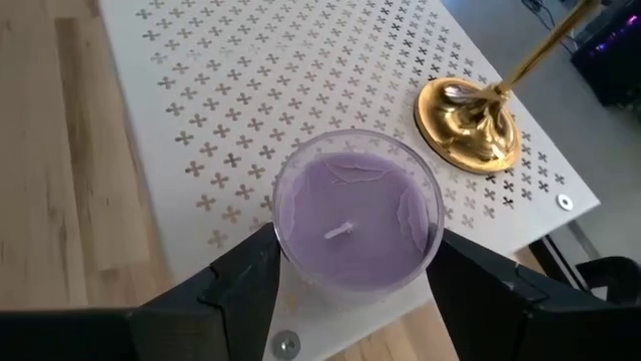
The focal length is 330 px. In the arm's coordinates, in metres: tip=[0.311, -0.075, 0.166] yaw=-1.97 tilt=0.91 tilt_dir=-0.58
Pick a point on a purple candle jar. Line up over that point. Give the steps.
Purple candle jar: pixel (359, 200)
Where the gripper would land: (358, 236)
Gap right in the image ~ -0.003 m
Gap up in the image ~ 0.007 m
Image right, in the arm's axes = (cos(yaw), sin(yaw)) = (cos(-1.97), sin(-1.97)) = (-0.389, -0.921)
Image up, in the arm's axes = (-sin(yaw), cos(yaw)) = (0.921, -0.389)
Move = gap right * image right + gap up * image up = -0.003 * (-0.389, -0.921) + 0.007 * (0.921, -0.389) = (0.008, 0.000) m
New position = tip + move = (0.311, -0.075) + (0.008, 0.000) = (0.319, -0.075) m
Length of the move = sqrt(0.008**2 + 0.000**2) = 0.008 m
Lined up before the move (within 0.02 m)? 0.008 < 0.02, so yes
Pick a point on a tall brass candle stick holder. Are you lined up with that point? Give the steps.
Tall brass candle stick holder: pixel (464, 119)
Where the gripper would land: (358, 236)
Gap right in the image ~ 0.070 m
Gap up in the image ~ 0.079 m
Image right, in the arm's axes = (cos(yaw), sin(yaw)) = (cos(-1.97), sin(-1.97)) = (-0.389, -0.921)
Image up, in the arm's axes = (-sin(yaw), cos(yaw)) = (0.921, -0.389)
Move = gap right * image right + gap up * image up = 0.070 * (-0.389, -0.921) + 0.079 * (0.921, -0.389) = (0.046, -0.095) m
New position = tip + move = (0.311, -0.075) + (0.046, -0.095) = (0.357, -0.170) m
Length of the move = sqrt(0.046**2 + (-0.095)**2) = 0.106 m
Lined up (within 0.02 m)? 0.106 >= 0.02, so no
